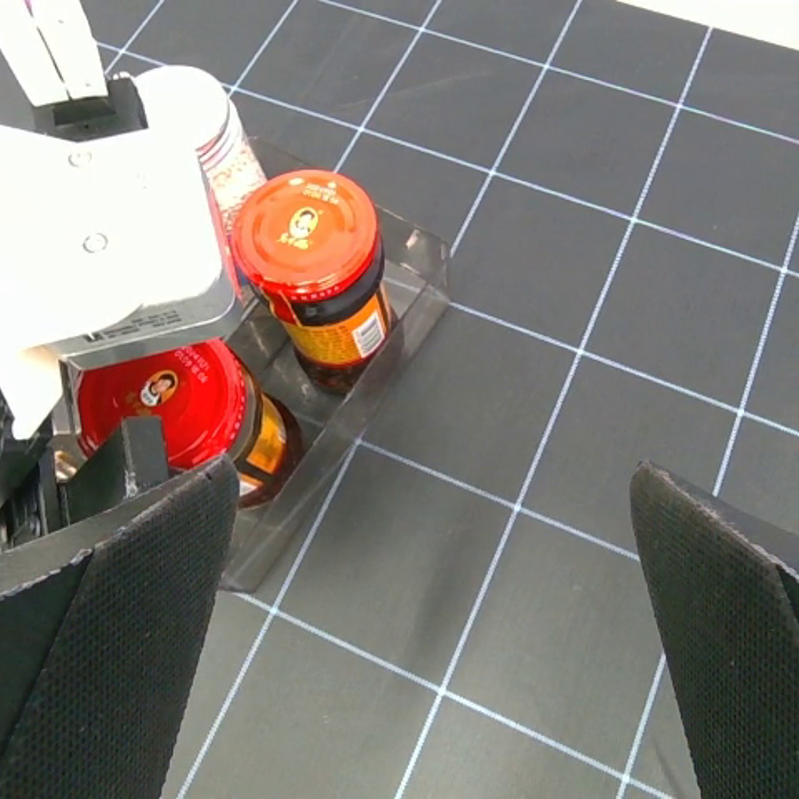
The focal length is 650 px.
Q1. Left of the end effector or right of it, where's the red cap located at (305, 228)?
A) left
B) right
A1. A

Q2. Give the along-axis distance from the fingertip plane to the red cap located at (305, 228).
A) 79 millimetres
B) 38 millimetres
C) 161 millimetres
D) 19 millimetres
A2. C

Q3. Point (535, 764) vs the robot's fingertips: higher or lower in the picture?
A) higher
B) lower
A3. B

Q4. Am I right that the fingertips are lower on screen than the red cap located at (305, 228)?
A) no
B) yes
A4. B

